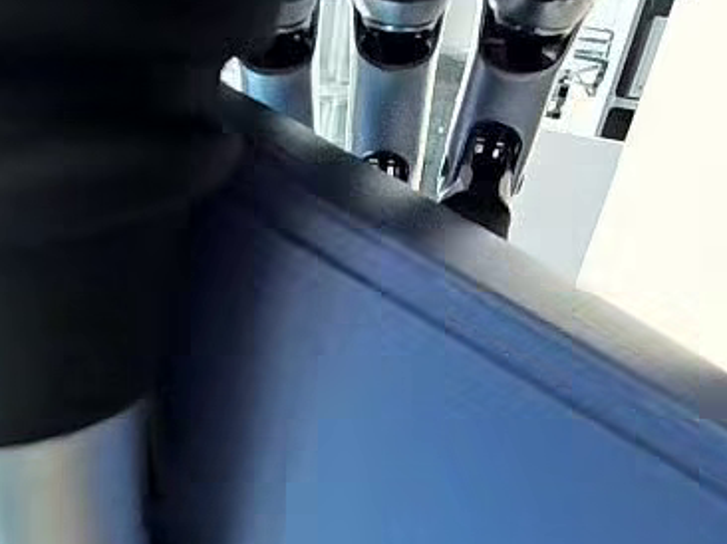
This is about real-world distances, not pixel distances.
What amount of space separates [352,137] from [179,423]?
0.105m

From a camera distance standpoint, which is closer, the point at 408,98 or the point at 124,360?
the point at 124,360

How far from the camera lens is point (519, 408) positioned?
0.078 meters

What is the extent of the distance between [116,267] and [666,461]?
2.72 inches

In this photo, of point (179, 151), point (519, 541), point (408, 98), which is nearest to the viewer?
point (179, 151)

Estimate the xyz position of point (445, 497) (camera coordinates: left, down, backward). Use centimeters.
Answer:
(-1.1, 3.0, -8.0)

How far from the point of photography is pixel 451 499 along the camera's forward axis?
80 mm

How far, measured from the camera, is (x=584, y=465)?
7.7cm

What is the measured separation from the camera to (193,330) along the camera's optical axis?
80 mm

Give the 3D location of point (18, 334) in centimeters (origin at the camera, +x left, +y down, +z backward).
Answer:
(3.5, 0.6, -5.7)

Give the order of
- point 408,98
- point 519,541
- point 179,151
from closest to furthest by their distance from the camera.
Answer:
1. point 179,151
2. point 519,541
3. point 408,98

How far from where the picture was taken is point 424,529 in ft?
0.267

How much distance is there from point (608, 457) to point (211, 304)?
0.054 meters

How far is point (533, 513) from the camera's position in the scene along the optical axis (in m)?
0.079

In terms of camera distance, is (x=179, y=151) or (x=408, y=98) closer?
(x=179, y=151)

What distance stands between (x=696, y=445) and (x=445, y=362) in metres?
0.031

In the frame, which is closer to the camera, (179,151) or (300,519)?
(179,151)

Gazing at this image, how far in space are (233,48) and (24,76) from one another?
0.021m

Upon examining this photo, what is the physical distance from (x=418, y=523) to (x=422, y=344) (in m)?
0.025

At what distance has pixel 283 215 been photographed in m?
0.075

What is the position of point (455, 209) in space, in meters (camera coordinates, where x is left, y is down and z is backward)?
(-0.022, -0.016, -0.152)

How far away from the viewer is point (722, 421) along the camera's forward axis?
77mm

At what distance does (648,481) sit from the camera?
7.7 cm
